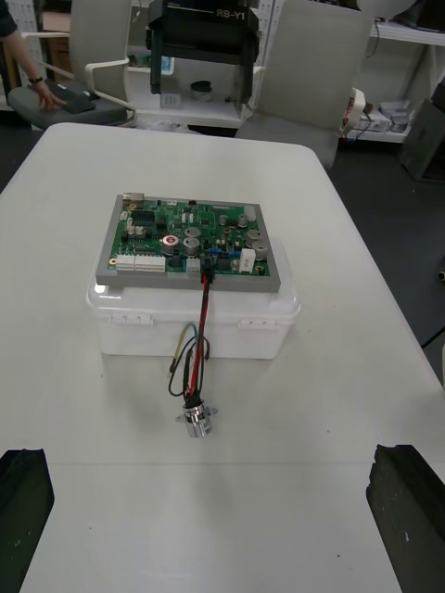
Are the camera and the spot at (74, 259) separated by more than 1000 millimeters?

No

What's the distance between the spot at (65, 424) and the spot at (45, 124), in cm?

About 161.9 centimeters apart.

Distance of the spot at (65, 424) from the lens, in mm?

Estimated at 398 millimeters.

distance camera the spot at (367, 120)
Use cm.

Approximately 255.7 centimeters.

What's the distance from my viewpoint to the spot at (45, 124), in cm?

Close to 160.0 centimeters.

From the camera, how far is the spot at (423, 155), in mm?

I'd say 2413 millimeters.

